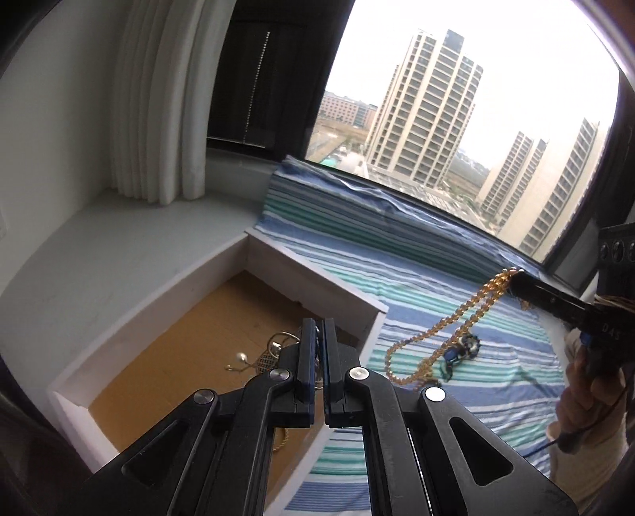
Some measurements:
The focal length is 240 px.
How far is pixel column 196, row 346 from where the picture was taken, in centimeters? -> 36.8 centimeters.
Which of these is closer to the viewer: pixel column 295, row 372 or pixel column 389, row 139? -> Pixel column 295, row 372 is closer to the camera.
Is the separation between pixel column 227, row 155 and the camera under 41 centimeters? -> no
